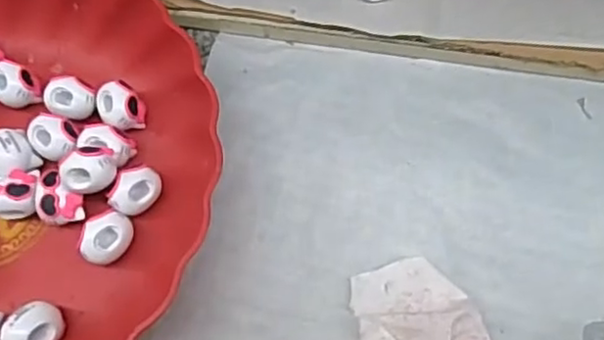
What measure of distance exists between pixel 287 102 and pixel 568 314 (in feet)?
0.573

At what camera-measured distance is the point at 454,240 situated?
307 mm

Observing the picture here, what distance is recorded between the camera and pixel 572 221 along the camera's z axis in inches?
12.20

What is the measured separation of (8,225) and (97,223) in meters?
0.058

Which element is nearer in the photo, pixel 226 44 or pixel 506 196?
pixel 506 196

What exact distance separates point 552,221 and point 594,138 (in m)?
0.053

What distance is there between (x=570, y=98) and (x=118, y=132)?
236 mm

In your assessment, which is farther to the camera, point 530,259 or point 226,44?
point 226,44

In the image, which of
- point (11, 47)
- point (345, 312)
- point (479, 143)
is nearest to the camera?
point (345, 312)

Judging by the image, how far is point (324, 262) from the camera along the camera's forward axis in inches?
12.08

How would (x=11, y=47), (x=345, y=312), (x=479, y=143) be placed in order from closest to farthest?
(x=345, y=312)
(x=479, y=143)
(x=11, y=47)

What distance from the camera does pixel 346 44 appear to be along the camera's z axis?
0.350 metres

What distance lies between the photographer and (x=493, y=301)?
297 mm

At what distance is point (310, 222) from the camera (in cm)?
31.5

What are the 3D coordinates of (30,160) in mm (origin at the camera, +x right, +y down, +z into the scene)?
(-136, -5, 326)

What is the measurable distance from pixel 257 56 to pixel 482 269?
0.164m

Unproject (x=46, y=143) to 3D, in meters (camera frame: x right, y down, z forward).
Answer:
(-0.127, -0.013, 0.323)

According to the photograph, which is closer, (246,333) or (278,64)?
(246,333)

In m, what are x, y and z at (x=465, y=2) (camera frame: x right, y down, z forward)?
(0.090, -0.092, 0.344)

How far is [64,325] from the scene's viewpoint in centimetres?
30.1

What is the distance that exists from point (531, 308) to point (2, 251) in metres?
0.258

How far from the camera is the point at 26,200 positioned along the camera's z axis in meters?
0.312

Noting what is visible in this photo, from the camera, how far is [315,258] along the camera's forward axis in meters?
0.308
